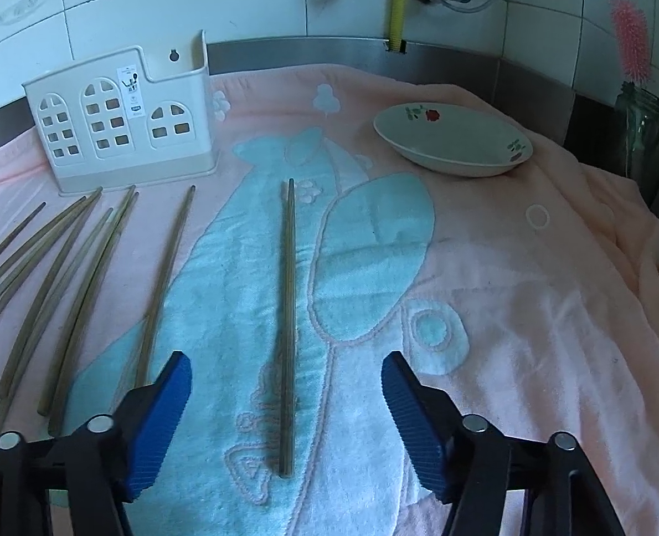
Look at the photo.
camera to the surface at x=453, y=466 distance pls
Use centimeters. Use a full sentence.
The camera sees the surface at x=453, y=466 at a depth of 6.7cm.
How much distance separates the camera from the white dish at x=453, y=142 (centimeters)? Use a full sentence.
The camera is separated from the white dish at x=453, y=142 by 37.1cm.
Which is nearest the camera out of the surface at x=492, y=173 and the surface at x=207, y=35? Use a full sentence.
Between the surface at x=207, y=35 and the surface at x=492, y=173, the nearer to the camera turns out to be the surface at x=492, y=173.
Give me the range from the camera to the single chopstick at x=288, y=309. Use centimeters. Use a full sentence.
The depth at the single chopstick at x=288, y=309 is 19.5cm.
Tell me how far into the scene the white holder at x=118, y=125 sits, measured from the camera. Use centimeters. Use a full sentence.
In camera coordinates, the white holder at x=118, y=125 has a depth of 25.3cm.
